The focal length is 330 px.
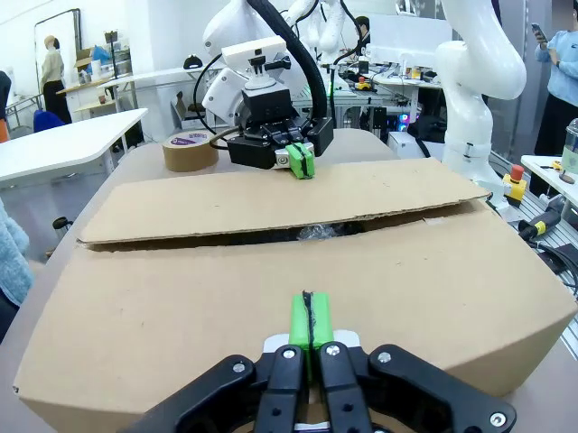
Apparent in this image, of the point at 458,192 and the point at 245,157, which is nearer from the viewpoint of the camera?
the point at 458,192

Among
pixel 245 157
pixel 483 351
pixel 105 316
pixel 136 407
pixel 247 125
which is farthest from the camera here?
pixel 247 125

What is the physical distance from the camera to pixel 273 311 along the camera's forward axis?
170mm

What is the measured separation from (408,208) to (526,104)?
355.9 centimetres

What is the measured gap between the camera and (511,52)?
457mm

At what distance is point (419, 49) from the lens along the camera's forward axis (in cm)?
190.8

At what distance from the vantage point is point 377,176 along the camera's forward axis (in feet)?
0.984

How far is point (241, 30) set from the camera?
415 millimetres

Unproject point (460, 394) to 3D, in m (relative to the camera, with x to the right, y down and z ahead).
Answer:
(0.048, 0.048, 0.073)

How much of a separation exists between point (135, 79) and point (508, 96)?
2.979 meters

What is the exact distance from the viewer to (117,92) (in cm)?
291.7

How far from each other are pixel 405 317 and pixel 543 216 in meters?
0.716

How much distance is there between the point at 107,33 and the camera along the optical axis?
12.341 feet

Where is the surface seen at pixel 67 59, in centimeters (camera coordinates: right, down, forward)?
(-341.7, -251.1, 380.4)

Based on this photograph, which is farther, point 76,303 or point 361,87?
point 361,87

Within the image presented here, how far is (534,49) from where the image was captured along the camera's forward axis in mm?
2198

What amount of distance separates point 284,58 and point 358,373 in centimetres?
38.9

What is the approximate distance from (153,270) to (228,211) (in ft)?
0.250

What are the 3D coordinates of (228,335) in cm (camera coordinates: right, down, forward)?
(-3.0, 5.8, 15.6)

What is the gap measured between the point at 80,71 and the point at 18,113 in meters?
1.621

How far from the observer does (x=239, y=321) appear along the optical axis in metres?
0.164

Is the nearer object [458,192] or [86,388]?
[86,388]

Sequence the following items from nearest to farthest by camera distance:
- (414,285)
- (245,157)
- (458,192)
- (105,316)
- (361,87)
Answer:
(105,316) → (414,285) → (458,192) → (245,157) → (361,87)
